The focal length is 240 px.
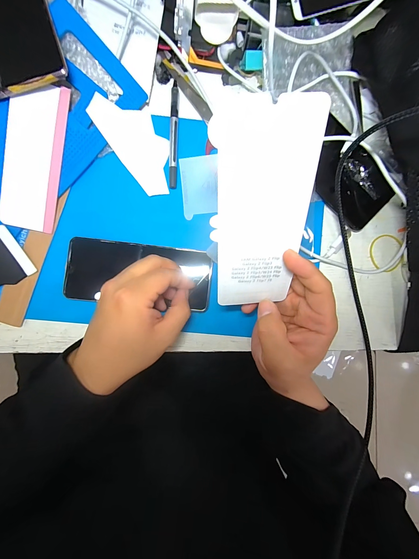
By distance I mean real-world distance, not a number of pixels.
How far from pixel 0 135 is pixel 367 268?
42.8cm

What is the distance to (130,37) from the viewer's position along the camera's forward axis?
0.270 m

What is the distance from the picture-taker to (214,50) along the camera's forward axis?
0.282 m

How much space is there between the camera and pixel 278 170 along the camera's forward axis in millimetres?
161

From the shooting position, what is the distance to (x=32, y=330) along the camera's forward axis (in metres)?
0.285

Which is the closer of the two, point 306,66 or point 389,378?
point 306,66

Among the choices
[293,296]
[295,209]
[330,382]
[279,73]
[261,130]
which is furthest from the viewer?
[330,382]

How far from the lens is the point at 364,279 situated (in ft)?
0.971

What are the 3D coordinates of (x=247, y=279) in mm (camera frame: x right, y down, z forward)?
(32, 0, 208)

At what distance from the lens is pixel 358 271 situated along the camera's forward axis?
294mm

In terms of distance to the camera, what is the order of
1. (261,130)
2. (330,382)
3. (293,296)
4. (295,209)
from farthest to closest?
(330,382) → (293,296) → (295,209) → (261,130)

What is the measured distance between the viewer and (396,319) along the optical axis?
0.969ft

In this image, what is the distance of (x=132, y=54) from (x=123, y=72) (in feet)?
0.091

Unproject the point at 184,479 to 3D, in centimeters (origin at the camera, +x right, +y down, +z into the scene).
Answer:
(-3.6, 28.1, 34.1)

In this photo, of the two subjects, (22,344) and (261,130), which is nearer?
(261,130)

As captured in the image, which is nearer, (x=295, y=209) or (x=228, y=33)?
(x=295, y=209)

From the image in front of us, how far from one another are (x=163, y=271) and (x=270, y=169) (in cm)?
12.3

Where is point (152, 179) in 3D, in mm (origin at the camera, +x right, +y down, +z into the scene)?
(-67, -116, 283)

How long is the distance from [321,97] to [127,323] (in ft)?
0.664

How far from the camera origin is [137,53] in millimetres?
274

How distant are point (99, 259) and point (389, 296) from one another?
361mm

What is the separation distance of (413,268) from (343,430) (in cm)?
20.8

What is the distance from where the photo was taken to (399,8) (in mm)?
247
